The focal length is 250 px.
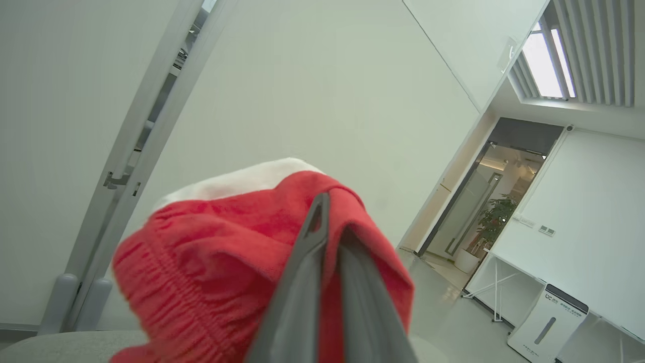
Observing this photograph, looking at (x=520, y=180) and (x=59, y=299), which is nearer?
(x=59, y=299)

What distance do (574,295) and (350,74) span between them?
3.06 metres

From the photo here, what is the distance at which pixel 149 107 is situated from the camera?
491mm

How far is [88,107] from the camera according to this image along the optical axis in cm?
44.4

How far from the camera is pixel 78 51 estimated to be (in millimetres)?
408

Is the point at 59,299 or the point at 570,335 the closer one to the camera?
the point at 59,299

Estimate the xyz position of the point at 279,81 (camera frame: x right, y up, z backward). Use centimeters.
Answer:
(-9.9, 23.0, -57.3)

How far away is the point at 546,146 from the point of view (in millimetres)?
3109

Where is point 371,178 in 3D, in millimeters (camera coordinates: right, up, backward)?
(162, 5, -816)

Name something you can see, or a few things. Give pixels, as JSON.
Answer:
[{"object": "red garment", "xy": [201, 261]}, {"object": "seat", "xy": [55, 348]}]

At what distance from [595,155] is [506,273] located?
1604mm

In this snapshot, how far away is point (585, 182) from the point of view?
2455 mm

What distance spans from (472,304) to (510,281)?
1.604 ft

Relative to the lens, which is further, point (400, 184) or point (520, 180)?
point (520, 180)

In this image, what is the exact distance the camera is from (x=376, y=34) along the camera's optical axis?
2.054 feet

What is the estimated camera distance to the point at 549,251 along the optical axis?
2475 mm

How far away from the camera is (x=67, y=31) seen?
15.40 inches

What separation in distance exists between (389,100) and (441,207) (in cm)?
318.2
